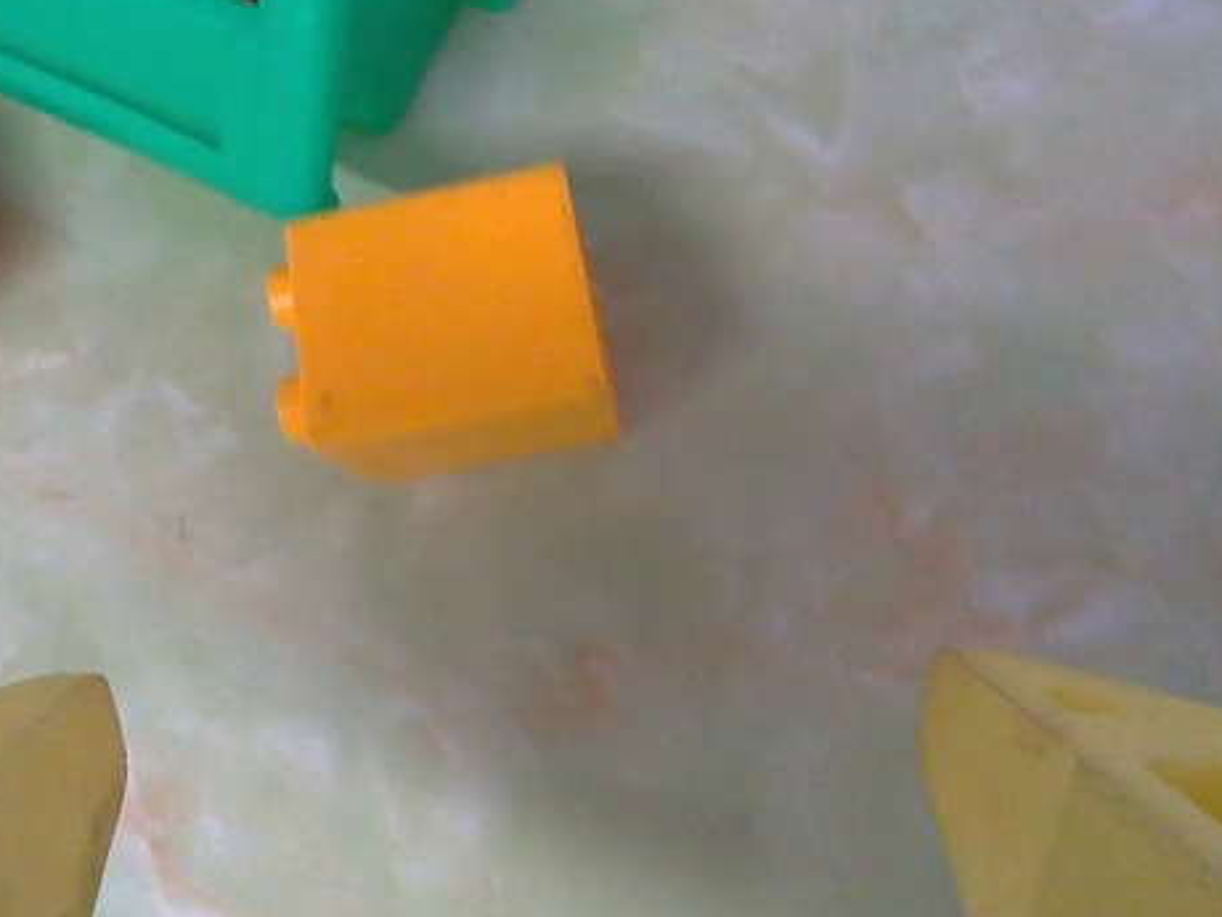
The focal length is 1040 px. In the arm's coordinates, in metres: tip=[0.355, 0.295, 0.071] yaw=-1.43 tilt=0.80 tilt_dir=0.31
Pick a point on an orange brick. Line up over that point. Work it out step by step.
Orange brick: pixel (446, 319)
Where the gripper would land: (583, 703)
Error right in the image ~ -0.012 m
Error up in the image ~ 0.046 m
Image right, in the arm's axes = (cos(yaw), sin(yaw)) = (cos(-1.43), sin(-1.43)) = (0.140, -0.990)
Image up, in the arm's axes = (-sin(yaw), cos(yaw)) = (0.990, 0.140)
Move = error right * image right + error up * image up = -0.012 * (0.140, -0.990) + 0.046 * (0.990, 0.140) = (0.044, 0.018) m
New position = tip + move = (0.355, 0.295) + (0.044, 0.018) = (0.399, 0.313) m
Length of the move = sqrt(0.044**2 + 0.018**2) = 0.048 m
Lined up already (within 0.02 m)? 0.048 >= 0.02, so no
